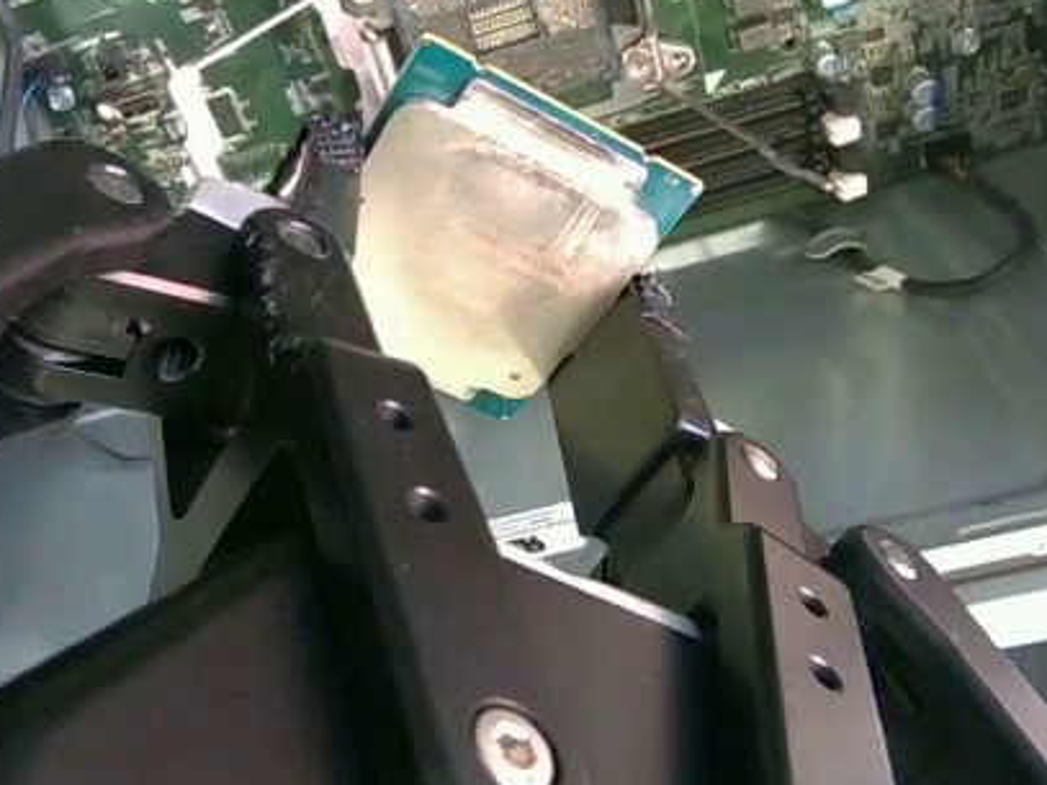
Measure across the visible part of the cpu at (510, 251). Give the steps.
Physical size ≈ 4.1 cm
Edge pixels: (361, 168), (608, 306)
Size in pixels = √((608 − 361)² + (306 − 168)²) = 283 px
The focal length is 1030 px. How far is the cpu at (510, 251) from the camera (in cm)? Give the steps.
Distance = focal length × physical size / size in pixels = 1030 × 4.1 / 283 = 14.9 cm
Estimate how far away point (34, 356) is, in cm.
9.9
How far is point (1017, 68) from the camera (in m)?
0.30
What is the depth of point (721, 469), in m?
0.11
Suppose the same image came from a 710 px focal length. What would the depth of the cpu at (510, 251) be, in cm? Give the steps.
Distance = focal length × physical size / size in pixels = 710 × 4.1 / 283 = 10.3 cm
